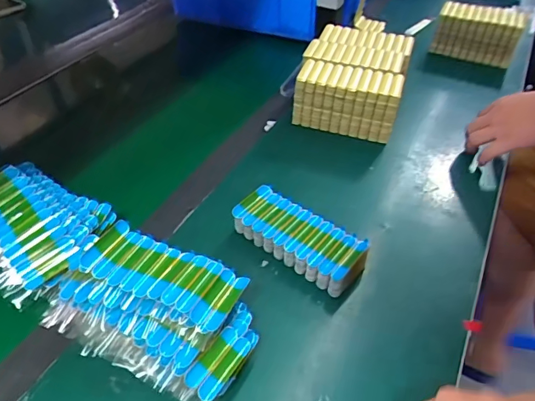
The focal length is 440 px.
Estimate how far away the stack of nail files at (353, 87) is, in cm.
74.4
